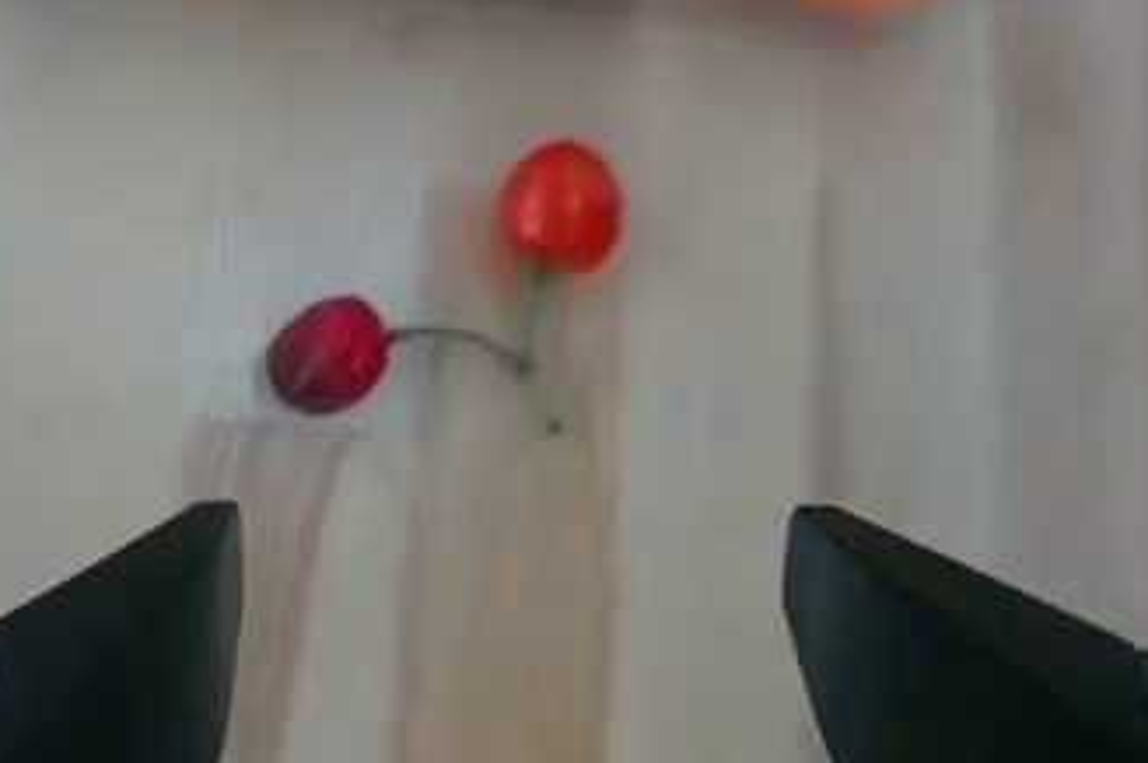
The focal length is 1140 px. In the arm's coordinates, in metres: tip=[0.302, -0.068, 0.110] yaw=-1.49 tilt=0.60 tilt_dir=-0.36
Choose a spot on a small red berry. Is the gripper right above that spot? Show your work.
Small red berry: pixel (323, 355)
Going straight down, the gripper lands at: (311, 560)
Error right in the picture ≈ -0.002 m
Error up in the picture ≈ 0.034 m
Picture right, in the arm's axes = (cos(yaw), sin(yaw)) = (cos(-1.49), sin(-1.49)) = (0.081, -0.997)
Picture up, in the arm's axes = (-sin(yaw), cos(yaw)) = (0.997, 0.081)
Move = error right × picture right + error up × picture up = -0.002 × (0.081, -0.997) + 0.034 × (0.997, 0.081) = (0.034, 0.005) m
Goal = tip + move = (0.302, -0.068) + (0.034, 0.005) = (0.336, -0.063) m
Distance to move = √(0.034² + 0.005²) = 0.034 m
Lined up (within 0.02 m)? 0.034 ≥ 0.02, so no
